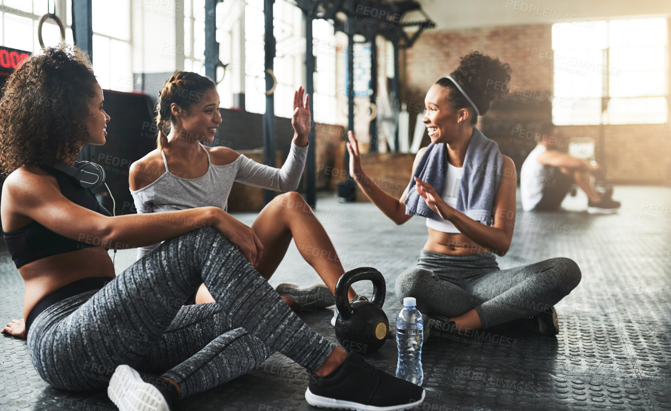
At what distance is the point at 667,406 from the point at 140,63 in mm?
7565

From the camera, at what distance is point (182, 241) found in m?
1.21

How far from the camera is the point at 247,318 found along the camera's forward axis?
122cm

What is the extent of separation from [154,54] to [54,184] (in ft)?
22.6

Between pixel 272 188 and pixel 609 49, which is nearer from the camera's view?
pixel 272 188

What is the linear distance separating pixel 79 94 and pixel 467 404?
1297 mm

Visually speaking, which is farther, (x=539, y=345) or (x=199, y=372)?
(x=539, y=345)

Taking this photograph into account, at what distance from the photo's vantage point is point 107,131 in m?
6.17

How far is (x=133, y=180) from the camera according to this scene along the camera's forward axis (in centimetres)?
190

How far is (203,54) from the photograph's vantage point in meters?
7.60

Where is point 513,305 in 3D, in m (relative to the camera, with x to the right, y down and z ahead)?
(0.63, 0.35, 1.90)

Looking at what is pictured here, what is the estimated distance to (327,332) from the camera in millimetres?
2064

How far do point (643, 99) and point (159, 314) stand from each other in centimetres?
1454

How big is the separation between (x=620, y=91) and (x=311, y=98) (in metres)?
9.67

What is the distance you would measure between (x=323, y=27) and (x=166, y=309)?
1164cm

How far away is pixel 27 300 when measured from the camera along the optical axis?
137cm

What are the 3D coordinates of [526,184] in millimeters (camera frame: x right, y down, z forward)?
(2257, -242, 6403)

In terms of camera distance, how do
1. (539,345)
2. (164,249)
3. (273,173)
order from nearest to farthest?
1. (164,249)
2. (539,345)
3. (273,173)

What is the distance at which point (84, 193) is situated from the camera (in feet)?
4.68

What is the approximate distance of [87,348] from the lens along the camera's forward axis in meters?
1.23

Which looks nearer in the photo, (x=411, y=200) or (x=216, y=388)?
(x=216, y=388)

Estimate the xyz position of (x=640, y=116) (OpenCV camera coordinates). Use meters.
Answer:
(7.43, -2.17, 13.24)

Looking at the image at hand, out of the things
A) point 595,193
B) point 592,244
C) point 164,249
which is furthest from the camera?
point 595,193
